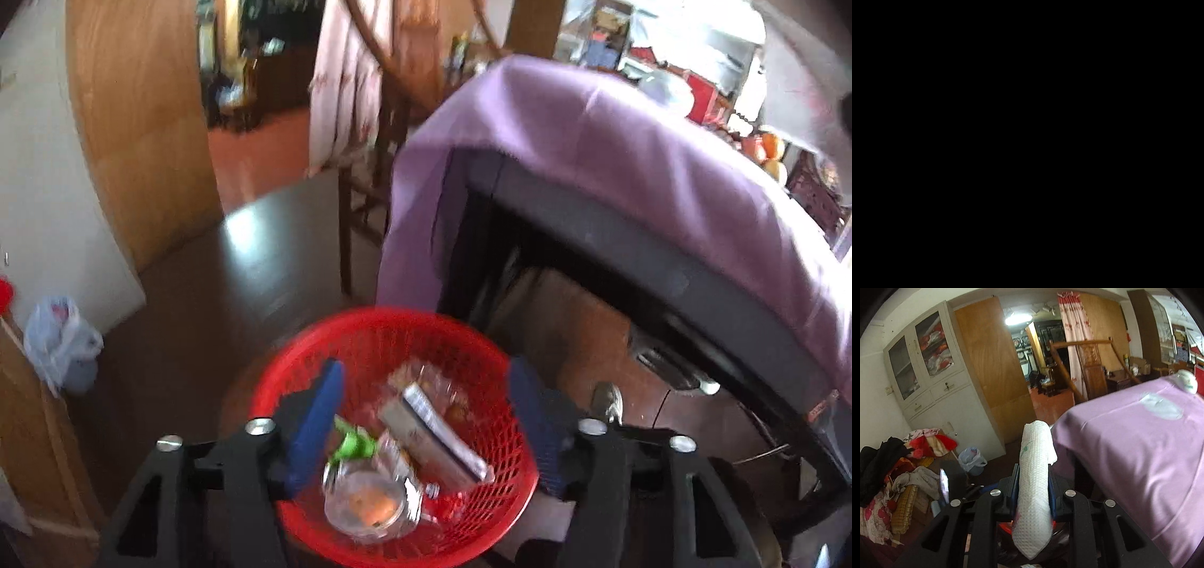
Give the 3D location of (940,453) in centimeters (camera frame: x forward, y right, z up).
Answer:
(81.7, -69.7, -14.0)

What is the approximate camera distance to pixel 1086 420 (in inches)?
10.53

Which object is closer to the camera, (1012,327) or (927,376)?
(927,376)

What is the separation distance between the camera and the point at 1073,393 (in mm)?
652

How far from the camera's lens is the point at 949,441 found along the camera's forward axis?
3.196 ft

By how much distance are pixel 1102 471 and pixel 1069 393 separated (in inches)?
115.73

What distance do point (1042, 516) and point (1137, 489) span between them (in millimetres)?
164

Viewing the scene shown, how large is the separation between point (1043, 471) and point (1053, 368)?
332.2 centimetres

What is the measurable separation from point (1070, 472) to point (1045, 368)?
133.23 inches

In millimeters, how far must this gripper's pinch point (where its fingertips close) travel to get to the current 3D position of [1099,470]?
154

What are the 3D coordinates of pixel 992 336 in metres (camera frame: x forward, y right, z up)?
(1.134, -0.448, 1.092)

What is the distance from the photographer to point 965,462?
125.1 centimetres

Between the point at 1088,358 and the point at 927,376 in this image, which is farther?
the point at 927,376

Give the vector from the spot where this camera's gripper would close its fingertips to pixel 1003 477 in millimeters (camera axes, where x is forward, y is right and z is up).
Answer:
(1083, -292, -375)

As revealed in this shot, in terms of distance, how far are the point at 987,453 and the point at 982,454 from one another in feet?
0.208

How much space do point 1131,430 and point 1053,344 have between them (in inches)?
26.80

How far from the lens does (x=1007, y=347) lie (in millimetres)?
1249

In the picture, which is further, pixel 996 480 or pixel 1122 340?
pixel 1122 340

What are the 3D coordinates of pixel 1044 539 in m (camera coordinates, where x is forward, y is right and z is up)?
(0.060, 0.007, -0.062)

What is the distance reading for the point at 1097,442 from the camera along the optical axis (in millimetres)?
225

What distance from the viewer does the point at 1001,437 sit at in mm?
1638

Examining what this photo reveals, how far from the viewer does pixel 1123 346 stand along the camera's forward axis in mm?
1553

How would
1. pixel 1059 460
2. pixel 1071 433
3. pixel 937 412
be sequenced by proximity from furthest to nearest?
pixel 937 412 > pixel 1059 460 > pixel 1071 433

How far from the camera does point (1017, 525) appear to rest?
66 millimetres

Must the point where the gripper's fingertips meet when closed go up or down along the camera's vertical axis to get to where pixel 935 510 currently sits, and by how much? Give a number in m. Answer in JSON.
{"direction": "down", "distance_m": 0.090}

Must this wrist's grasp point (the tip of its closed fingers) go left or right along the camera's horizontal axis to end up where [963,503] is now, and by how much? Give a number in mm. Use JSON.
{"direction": "left", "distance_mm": 44}

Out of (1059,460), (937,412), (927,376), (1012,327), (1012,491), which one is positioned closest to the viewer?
(1012,491)
